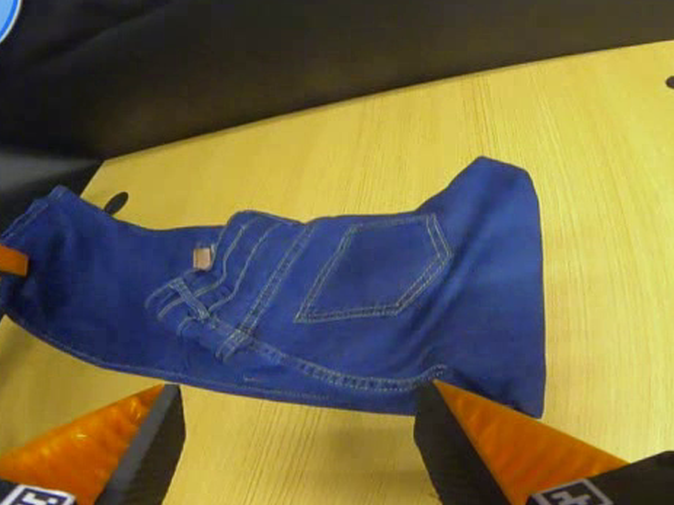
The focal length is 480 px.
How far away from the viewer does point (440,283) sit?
The camera is 33.9 cm from point (440,283).
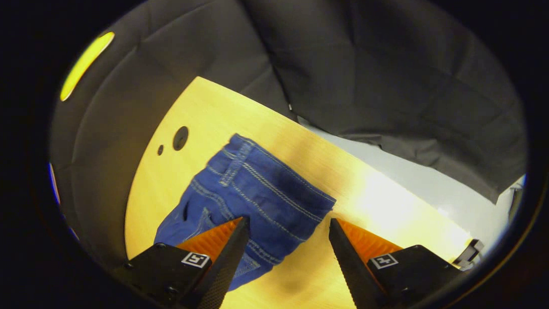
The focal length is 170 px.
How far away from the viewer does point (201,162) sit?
The camera is 18.1 cm from point (201,162).
